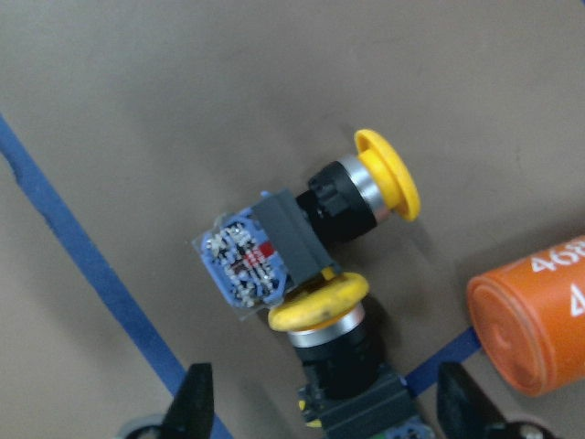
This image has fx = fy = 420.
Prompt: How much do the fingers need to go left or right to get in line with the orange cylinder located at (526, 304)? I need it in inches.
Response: right: 2.5

